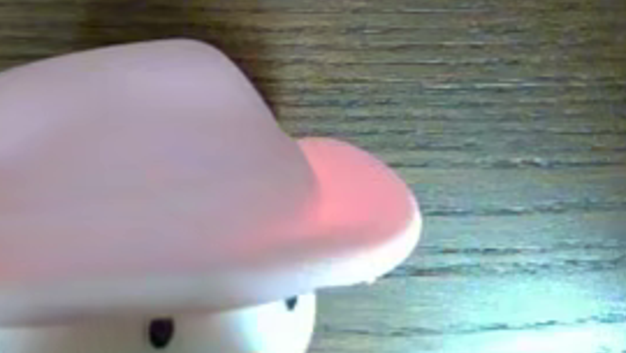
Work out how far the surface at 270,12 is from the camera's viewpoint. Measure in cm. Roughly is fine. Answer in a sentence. The image puts the surface at 270,12 at a depth of 11 cm.
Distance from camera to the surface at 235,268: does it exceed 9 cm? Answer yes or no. no
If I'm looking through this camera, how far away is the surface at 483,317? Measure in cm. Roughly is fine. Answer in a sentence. The distance from the camera to the surface at 483,317 is 13 cm.
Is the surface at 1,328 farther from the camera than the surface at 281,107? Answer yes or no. no
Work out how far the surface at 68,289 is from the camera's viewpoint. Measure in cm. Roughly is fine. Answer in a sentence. Relative to the camera, the surface at 68,289 sits at a depth of 7 cm.
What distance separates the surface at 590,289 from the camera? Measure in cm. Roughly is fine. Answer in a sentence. The camera is separated from the surface at 590,289 by 13 cm.
